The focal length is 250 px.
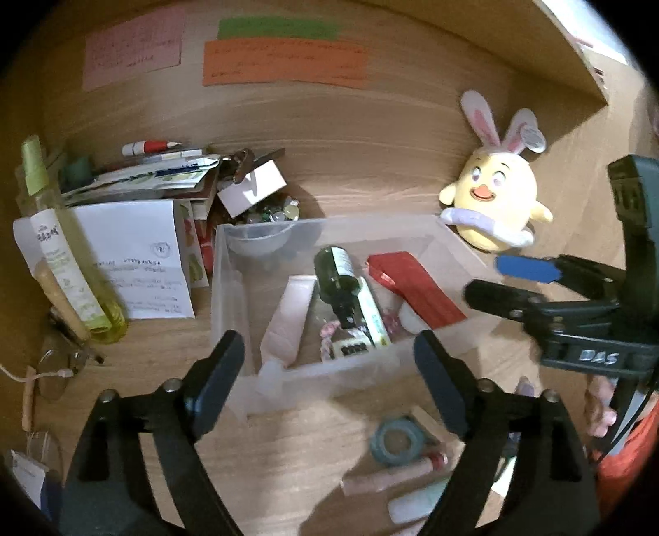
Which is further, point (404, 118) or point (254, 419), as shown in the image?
point (404, 118)

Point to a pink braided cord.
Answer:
(328, 332)

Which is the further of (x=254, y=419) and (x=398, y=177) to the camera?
(x=398, y=177)

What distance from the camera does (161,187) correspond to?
170mm

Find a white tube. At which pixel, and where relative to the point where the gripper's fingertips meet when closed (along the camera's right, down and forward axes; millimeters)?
(288,313), offset (-38, 9, 104)

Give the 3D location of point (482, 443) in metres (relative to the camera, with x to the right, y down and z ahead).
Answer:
(0.040, 0.047, 0.045)

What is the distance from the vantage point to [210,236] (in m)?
0.252

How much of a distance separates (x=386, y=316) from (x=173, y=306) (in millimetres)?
225

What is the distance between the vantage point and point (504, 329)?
0.260 metres

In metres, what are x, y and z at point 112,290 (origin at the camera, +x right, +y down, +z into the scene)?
(-0.226, 0.024, 0.192)

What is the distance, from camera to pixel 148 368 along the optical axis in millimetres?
181

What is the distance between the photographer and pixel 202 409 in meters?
0.064

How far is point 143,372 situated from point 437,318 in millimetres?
289

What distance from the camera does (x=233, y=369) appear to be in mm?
93

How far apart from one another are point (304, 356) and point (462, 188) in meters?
0.366

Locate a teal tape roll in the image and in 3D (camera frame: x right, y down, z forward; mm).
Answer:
[398, 441], at (55, 140, 163)

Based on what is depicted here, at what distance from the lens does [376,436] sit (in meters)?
0.162

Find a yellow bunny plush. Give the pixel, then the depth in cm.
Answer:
[494, 206], 31.9 cm

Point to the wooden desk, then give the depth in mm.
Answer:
[371,173], 374 mm

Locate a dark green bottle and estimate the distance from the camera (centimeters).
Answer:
(336, 274), 24.3 centimeters

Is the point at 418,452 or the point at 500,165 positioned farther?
the point at 500,165

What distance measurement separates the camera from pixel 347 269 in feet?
0.823

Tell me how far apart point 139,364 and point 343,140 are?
370mm
